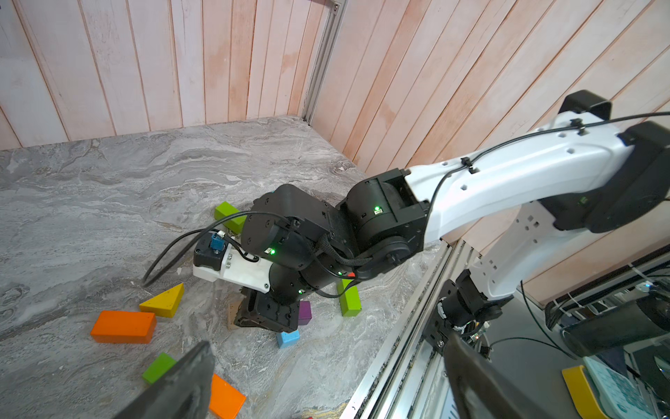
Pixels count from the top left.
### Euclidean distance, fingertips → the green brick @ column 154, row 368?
About 30.9 centimetres

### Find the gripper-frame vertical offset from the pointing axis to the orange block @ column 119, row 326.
Down: 16.4 centimetres

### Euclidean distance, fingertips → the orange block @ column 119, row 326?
About 34.3 centimetres

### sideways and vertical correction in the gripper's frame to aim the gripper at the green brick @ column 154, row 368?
Left: 21.1 centimetres, down: 19.6 centimetres

